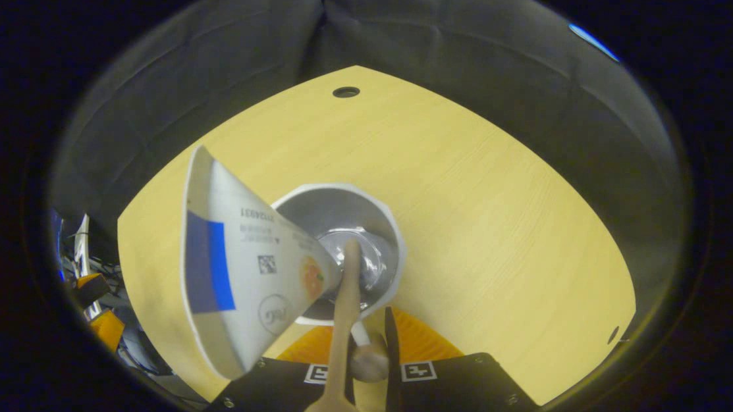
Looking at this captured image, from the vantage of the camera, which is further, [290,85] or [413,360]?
[290,85]

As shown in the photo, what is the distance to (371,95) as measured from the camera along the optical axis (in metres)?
0.39

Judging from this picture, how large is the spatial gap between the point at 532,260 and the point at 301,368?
0.935ft

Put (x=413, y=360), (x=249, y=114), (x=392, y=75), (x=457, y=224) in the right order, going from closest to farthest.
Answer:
(x=413, y=360), (x=457, y=224), (x=249, y=114), (x=392, y=75)

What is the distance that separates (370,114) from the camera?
0.35 m

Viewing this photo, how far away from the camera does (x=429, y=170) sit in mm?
280

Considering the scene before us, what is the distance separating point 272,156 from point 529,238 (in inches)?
16.07

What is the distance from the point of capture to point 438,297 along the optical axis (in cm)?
19.6

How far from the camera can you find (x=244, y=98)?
63.7cm

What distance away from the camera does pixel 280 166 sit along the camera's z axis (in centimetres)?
29.4

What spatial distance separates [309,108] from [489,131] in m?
0.36

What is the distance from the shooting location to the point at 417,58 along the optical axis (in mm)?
393

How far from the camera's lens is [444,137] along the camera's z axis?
1.033ft

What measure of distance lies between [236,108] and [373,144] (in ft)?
2.51

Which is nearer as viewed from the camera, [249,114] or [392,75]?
[249,114]

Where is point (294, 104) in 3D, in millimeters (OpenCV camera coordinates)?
(-155, -249, 388)

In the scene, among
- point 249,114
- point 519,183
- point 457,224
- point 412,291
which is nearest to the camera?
point 412,291

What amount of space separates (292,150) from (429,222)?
0.782 ft

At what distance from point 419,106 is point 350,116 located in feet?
0.46

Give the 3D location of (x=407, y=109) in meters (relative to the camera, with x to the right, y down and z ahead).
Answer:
(0.077, -0.209, 0.357)

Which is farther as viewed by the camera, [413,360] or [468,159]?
[468,159]

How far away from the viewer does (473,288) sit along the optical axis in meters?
0.20

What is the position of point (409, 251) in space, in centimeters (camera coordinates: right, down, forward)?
(4.7, 5.6, 22.4)
